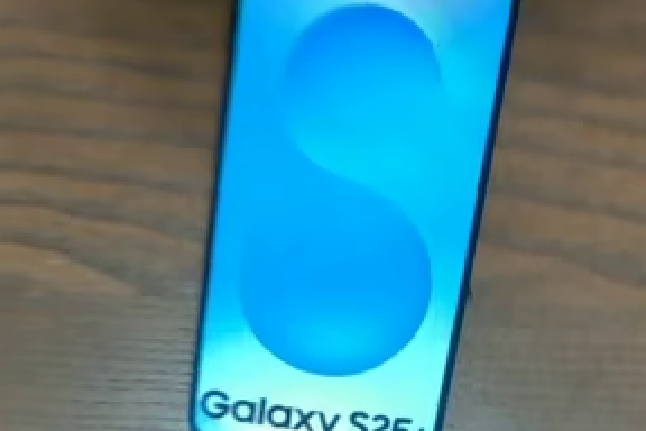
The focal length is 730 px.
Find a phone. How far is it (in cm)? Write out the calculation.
Location: (375, 5)
Edge pixels: (220, 163), (483, 196)
Apparent size = √((483 − 220)² + (196 − 163)²) = 265 px
Real size ≈ 7.3 cm
Distance from the camera = focal length × real size ÷ apparent size = 730 × 7.3 ÷ 265 = 20.1 cm
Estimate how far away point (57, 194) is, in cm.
21.4
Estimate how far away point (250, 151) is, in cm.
20.1
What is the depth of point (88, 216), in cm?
21.5
